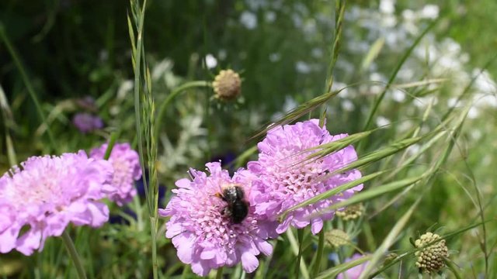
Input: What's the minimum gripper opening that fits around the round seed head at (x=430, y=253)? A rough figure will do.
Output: 15 mm.
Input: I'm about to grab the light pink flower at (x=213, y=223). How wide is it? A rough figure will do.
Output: 50 mm.
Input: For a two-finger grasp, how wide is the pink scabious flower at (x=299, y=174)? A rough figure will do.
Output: 51 mm.
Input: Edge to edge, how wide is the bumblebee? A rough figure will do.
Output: 10 mm.
